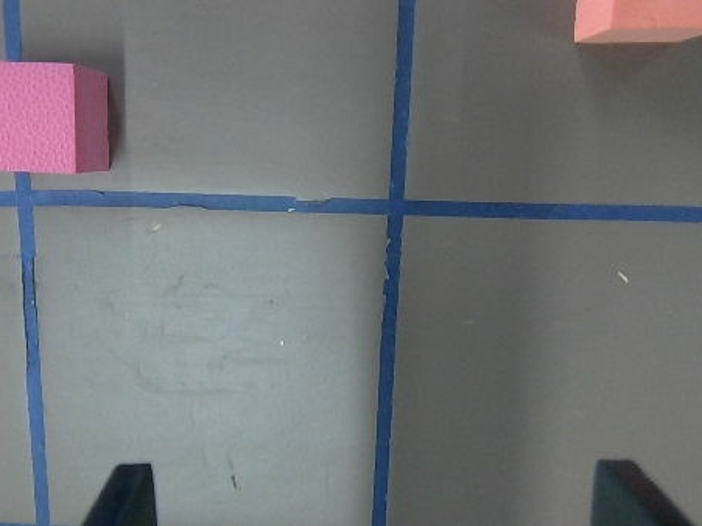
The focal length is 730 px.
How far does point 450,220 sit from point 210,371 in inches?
7.38

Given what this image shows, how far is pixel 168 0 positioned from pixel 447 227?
8.66 inches

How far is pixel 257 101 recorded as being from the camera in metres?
0.453

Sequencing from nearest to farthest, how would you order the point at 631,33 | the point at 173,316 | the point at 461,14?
the point at 631,33
the point at 461,14
the point at 173,316

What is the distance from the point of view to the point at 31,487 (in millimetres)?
500

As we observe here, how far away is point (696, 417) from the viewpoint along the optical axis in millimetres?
491

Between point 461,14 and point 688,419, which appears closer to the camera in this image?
point 461,14

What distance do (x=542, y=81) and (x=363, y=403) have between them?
0.235m

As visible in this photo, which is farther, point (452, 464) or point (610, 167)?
point (452, 464)

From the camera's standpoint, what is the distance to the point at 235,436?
19.43 inches

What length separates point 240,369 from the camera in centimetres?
48.5

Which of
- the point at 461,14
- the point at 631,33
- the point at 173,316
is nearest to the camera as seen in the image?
the point at 631,33

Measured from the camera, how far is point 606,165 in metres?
0.461

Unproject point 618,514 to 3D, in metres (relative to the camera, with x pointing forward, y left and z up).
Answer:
(0.132, -0.048, -0.046)

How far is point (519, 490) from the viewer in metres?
0.501

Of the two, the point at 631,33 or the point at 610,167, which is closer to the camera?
the point at 631,33

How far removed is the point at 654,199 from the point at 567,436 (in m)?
0.165

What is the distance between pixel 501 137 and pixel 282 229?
5.84 inches

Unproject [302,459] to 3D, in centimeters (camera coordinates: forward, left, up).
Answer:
(49.7, 3.3, -13.6)

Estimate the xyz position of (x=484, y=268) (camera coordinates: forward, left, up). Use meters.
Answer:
(0.473, -0.086, -0.004)

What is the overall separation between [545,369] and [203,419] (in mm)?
233

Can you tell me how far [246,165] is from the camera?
0.460 m

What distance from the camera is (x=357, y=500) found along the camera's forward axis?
50.2 centimetres
